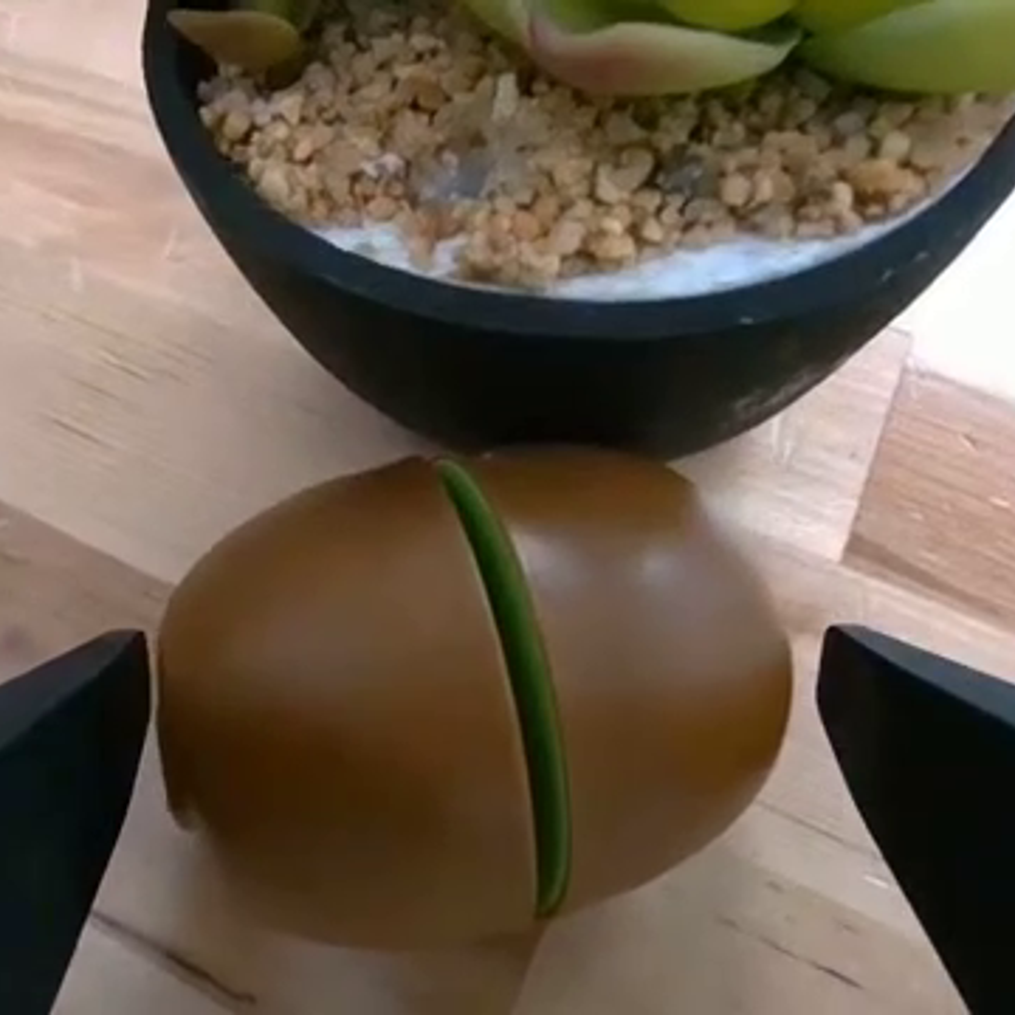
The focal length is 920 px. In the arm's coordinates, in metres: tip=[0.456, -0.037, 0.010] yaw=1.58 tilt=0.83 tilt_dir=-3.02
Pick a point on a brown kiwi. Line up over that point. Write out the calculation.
Brown kiwi: pixel (475, 686)
Where the gripper would land: (500, 665)
Error right in the picture: about -0.001 m
Error up in the picture: about -0.011 m
Picture right, in the arm's axes = (cos(yaw), sin(yaw)) = (cos(1.58), sin(1.58)) = (-0.009, 1.000)
Picture up, in the arm's axes = (-sin(yaw), cos(yaw)) = (-1.000, -0.009)
Move = error right * picture right + error up * picture up = -0.001 * (-0.009, 1.000) + (-0.011) * (-1.000, -0.009) = (0.011, -0.001) m
New position = tip + move = (0.456, -0.037) + (0.011, -0.001) = (0.467, -0.038) m
Length of the move = sqrt(0.011^2 + (-0.001)^2) = 0.011 m
Lined up before the move (within 0.02 m)? 0.011 < 0.02, so yes
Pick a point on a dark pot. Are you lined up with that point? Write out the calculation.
Dark pot: pixel (601, 283)
Where the gripper would land: (500, 665)
Error right in the picture: about 0.011 m
Error up in the picture: about 0.023 m
Picture right, in the arm's axes = (cos(yaw), sin(yaw)) = (cos(1.58), sin(1.58)) = (-0.009, 1.000)
Picture up, in the arm's axes = (-sin(yaw), cos(yaw)) = (-1.000, -0.009)
Move = error right * picture right + error up * picture up = 0.011 * (-0.009, 1.000) + 0.023 * (-1.000, -0.009) = (-0.023, 0.011) m
New position = tip + move = (0.456, -0.037) + (-0.023, 0.011) = (0.433, -0.026) m
Length of the move = sqrt((-0.023)^2 + 0.011^2) = 0.025 m
Lined up (within 0.02 m)? 0.025 >= 0.02, so no
